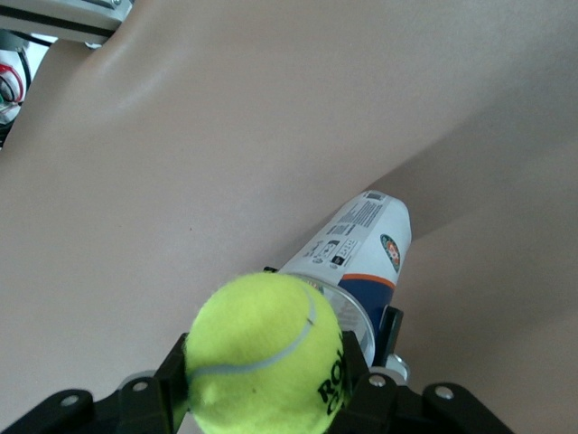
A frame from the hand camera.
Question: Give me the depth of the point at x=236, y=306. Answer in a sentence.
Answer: The point at x=236, y=306 is at a depth of 0.124 meters.

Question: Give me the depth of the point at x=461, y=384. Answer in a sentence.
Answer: The point at x=461, y=384 is at a depth of 0.400 meters.

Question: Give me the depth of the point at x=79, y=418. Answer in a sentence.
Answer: The point at x=79, y=418 is at a depth of 0.099 meters.

